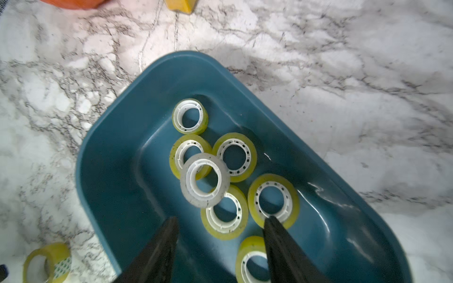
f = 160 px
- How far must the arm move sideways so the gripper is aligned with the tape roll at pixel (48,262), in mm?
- Looks like 210 mm to the left.
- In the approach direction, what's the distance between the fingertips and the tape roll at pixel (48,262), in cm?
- 4.4 cm from the fingertips.
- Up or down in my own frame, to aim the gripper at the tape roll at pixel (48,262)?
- The gripper should go down.
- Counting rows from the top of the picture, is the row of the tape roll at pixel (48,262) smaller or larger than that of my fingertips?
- The row number is larger for the tape roll at pixel (48,262).
